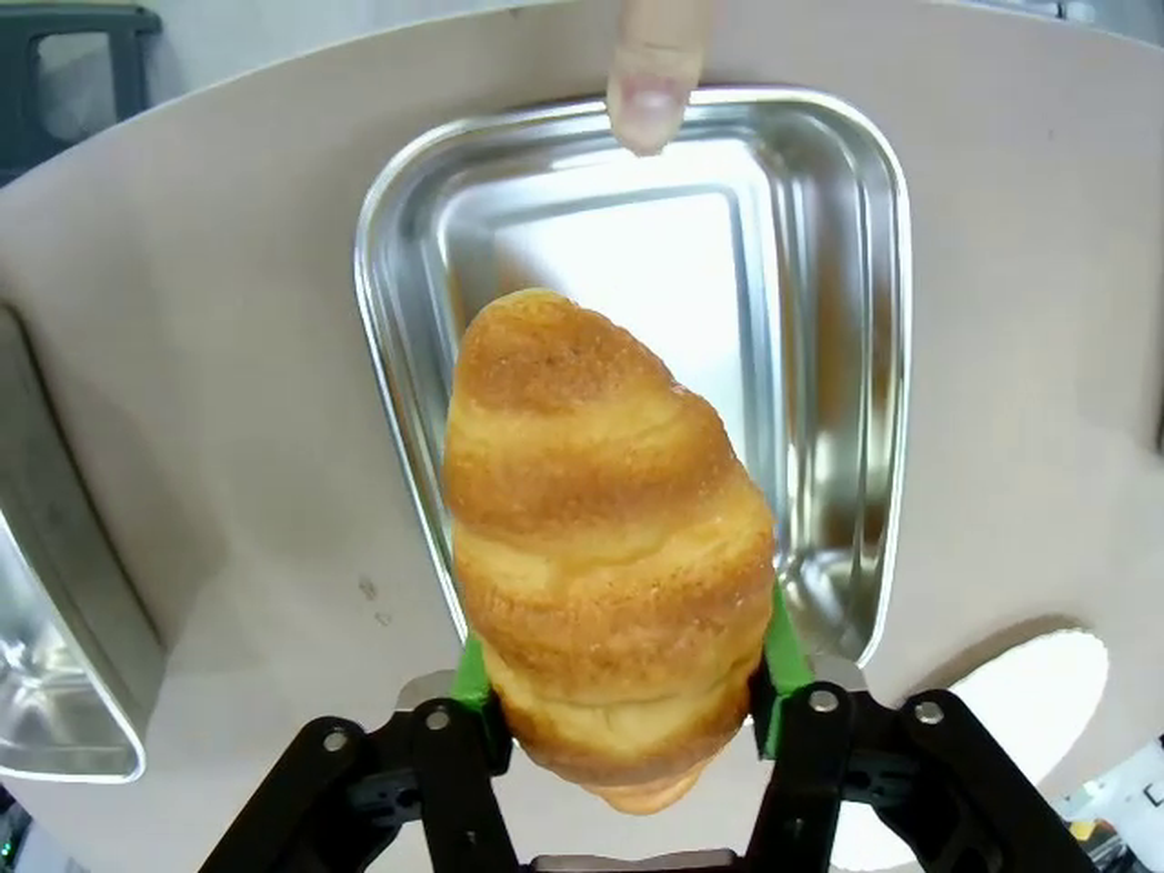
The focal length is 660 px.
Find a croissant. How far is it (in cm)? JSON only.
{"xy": [604, 566], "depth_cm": 9.8}
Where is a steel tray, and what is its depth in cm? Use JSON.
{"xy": [828, 348], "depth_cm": 18.9}
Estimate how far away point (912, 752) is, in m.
0.087
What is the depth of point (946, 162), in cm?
18.8
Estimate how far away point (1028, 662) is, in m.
0.290
